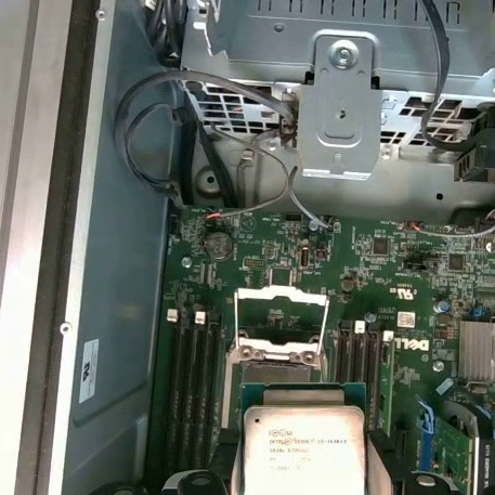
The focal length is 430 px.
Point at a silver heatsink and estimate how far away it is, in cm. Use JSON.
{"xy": [491, 352], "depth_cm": 31.1}
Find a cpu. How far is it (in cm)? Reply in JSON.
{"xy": [302, 460], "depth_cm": 14.6}
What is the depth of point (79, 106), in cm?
18.3
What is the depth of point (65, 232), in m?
0.179
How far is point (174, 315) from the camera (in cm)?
31.0
